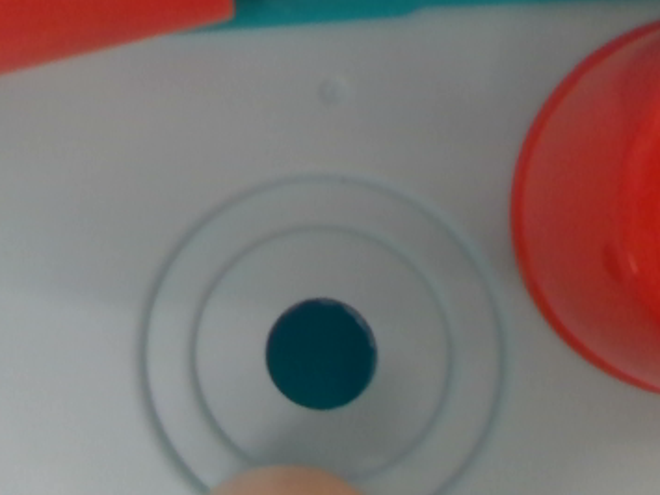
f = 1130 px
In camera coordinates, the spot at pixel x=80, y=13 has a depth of 15.2 cm.
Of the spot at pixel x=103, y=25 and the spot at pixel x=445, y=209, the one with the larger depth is the spot at pixel x=445, y=209.
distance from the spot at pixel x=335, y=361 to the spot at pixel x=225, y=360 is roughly 1.8 cm
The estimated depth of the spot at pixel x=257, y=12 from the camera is 17.6 cm.
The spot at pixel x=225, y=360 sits 18.5 cm from the camera.
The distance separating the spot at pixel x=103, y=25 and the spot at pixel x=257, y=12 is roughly 3.0 cm.
